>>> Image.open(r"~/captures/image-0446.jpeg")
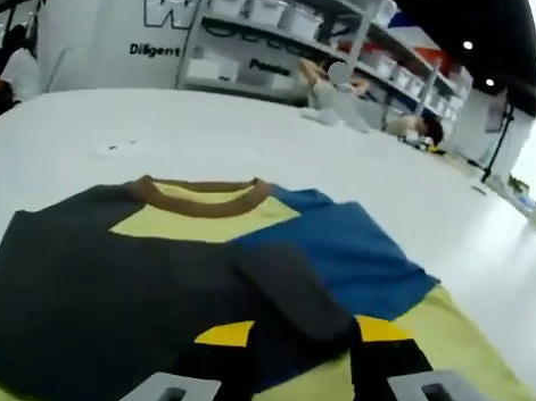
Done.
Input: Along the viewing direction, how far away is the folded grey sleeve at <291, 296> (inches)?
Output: Approximately 5.5 inches
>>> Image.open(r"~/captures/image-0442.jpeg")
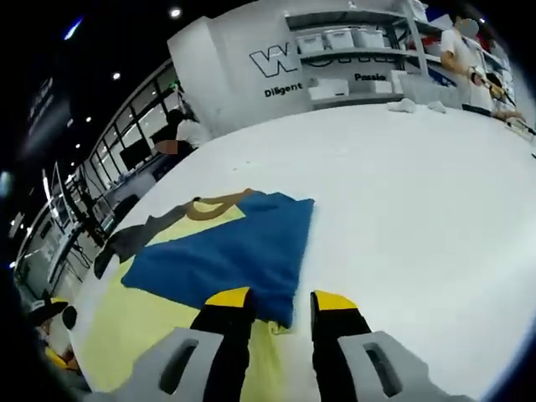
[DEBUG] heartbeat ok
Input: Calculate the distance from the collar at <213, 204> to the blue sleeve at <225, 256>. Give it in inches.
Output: Approximately 5.1 inches
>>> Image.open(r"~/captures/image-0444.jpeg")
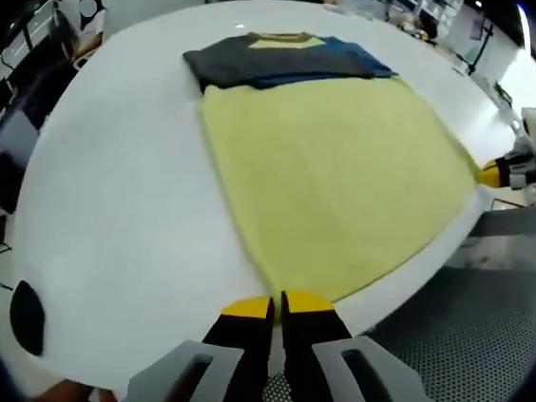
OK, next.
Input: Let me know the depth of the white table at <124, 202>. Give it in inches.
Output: Approximately 5.6 inches
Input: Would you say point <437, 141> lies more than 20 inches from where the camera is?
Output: No
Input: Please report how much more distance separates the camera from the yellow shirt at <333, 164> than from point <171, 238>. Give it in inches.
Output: Approximately 1.3 inches
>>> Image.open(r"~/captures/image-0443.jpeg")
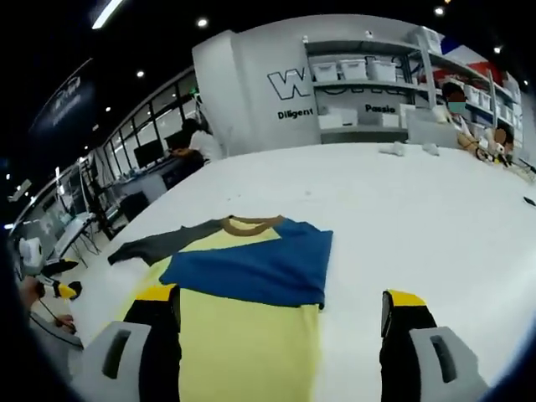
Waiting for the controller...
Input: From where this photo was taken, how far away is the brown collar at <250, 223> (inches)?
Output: Approximately 14.8 inches
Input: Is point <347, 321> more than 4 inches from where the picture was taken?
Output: Yes
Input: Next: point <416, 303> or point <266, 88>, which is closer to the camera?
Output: Point <416, 303>
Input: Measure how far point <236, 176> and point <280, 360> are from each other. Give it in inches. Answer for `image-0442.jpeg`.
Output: Approximately 13.5 inches
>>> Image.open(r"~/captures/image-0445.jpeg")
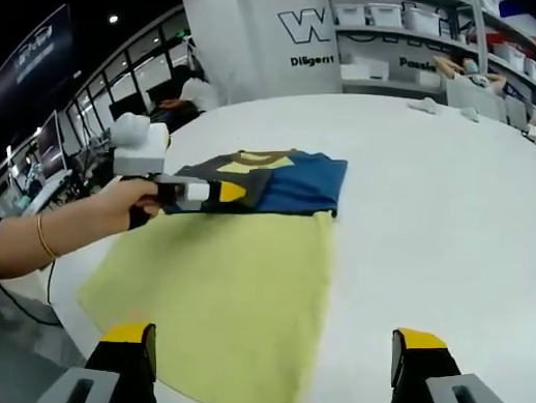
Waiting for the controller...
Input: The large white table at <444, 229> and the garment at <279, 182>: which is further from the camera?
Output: The garment
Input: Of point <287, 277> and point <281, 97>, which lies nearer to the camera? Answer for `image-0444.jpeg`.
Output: Point <287, 277>
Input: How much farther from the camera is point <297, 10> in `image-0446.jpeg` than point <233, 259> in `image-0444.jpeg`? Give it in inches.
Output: 56.5 inches
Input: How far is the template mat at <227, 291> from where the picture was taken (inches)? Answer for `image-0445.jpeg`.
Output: Approximately 8.3 inches
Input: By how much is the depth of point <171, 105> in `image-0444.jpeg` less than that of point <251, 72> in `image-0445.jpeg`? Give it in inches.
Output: 81.8 inches
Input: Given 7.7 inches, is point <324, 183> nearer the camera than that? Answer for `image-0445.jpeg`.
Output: No
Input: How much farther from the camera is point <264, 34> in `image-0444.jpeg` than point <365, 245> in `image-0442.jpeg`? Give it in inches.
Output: 6.0 inches
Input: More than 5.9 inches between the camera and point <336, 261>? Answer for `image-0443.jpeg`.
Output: Yes
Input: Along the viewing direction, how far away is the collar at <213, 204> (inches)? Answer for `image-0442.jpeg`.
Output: Approximately 11.3 inches
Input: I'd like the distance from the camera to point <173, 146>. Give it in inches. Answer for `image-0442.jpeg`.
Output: Approximately 69.5 inches
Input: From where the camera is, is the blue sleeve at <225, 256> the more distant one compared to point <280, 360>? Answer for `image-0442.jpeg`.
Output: Yes
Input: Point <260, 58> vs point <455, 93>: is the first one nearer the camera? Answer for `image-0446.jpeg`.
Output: Yes
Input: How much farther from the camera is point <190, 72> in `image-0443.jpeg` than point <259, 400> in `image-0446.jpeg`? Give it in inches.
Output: 91.3 inches
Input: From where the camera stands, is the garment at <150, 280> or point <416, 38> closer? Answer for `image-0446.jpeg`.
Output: The garment at <150, 280>
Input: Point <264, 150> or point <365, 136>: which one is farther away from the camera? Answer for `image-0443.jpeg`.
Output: Point <264, 150>
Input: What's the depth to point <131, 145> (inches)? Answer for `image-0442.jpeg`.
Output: Approximately 74.2 inches
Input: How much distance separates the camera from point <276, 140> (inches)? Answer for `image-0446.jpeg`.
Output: Approximately 17.9 inches
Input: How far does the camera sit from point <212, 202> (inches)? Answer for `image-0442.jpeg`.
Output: Approximately 11.6 inches
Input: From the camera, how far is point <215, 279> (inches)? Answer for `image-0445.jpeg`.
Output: Approximately 8.9 inches
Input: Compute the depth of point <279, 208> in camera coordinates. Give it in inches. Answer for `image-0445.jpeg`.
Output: Approximately 11.5 inches
